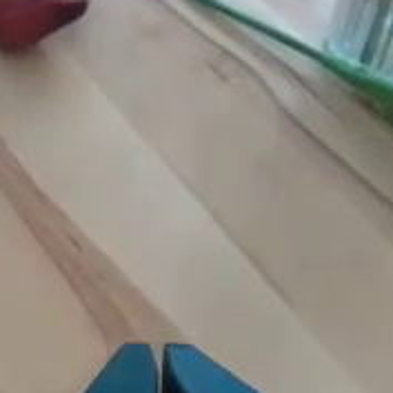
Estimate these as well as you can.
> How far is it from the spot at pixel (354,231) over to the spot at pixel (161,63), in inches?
The distance is about 4.1 inches.
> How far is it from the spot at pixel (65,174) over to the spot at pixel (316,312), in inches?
The distance is about 3.9 inches.
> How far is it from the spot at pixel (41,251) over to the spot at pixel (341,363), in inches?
The distance is about 3.9 inches.
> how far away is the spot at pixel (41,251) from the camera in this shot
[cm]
The depth is 23.2 centimetres.
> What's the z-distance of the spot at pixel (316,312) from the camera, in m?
Approximately 0.226 metres.
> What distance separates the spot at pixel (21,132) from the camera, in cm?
Looks like 26.6 centimetres.
